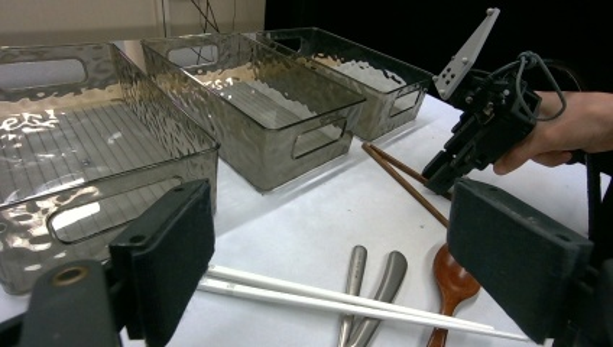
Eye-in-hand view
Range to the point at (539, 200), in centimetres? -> 40.4cm
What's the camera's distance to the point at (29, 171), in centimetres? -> 29.0cm
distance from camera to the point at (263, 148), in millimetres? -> 289mm
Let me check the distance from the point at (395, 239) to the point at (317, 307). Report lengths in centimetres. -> 11.4cm
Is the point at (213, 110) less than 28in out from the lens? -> yes
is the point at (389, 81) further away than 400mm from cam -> yes
